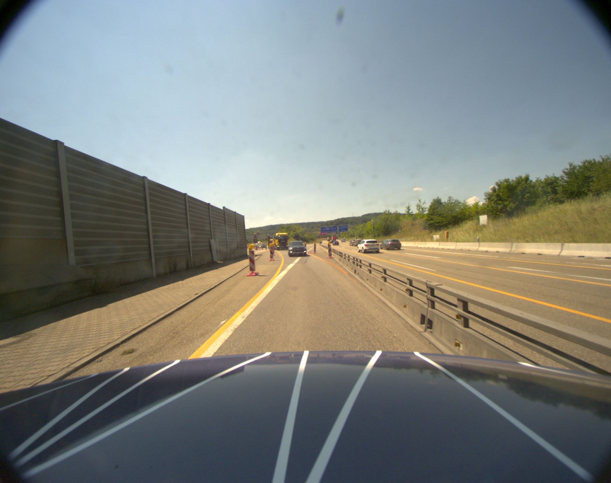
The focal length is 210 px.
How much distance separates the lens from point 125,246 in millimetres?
9819

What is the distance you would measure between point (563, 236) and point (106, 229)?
1157 inches

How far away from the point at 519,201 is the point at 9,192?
37222 mm

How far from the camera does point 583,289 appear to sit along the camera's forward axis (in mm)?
6281

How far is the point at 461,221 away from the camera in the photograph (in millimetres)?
52439

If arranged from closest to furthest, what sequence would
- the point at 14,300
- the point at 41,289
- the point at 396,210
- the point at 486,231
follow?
the point at 14,300 < the point at 41,289 < the point at 486,231 < the point at 396,210

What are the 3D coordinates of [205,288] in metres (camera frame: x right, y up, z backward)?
(-3.92, -1.73, -8.28)

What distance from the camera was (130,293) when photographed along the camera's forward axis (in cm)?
829

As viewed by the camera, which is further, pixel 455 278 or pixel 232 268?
pixel 232 268

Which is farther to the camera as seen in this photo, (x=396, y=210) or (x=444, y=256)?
(x=396, y=210)

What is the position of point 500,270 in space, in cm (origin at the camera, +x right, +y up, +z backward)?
(917, -128, -1017)

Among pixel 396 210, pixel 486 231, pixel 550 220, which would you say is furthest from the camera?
pixel 396 210

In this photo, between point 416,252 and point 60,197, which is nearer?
point 60,197

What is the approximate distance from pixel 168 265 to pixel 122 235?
3447 millimetres

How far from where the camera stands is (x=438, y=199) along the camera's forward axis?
2252 inches

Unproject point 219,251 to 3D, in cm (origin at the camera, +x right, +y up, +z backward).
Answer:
(-841, -76, -2061)

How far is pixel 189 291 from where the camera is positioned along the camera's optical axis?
8.02 metres

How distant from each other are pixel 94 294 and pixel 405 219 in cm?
8481

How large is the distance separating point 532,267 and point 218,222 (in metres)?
22.9

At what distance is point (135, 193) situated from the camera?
10.7 m

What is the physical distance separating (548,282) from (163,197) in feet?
60.1

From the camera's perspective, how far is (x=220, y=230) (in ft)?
70.7

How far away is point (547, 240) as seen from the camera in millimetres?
17361
